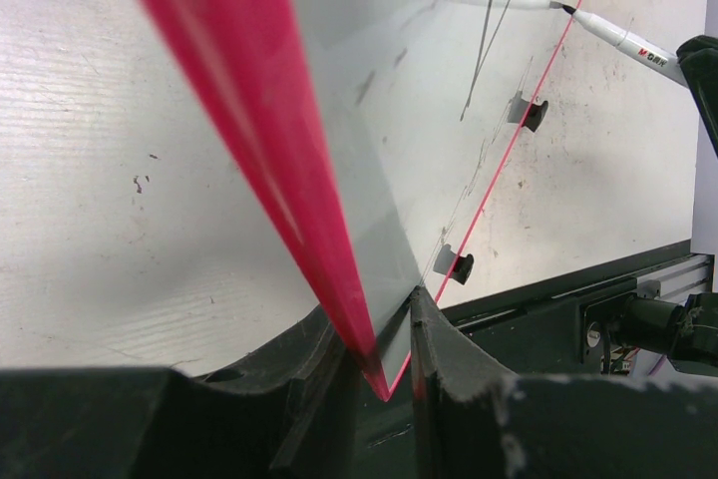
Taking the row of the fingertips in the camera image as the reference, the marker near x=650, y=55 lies above it.
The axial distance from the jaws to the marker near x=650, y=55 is 5.4 inches.
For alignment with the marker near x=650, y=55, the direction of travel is right.
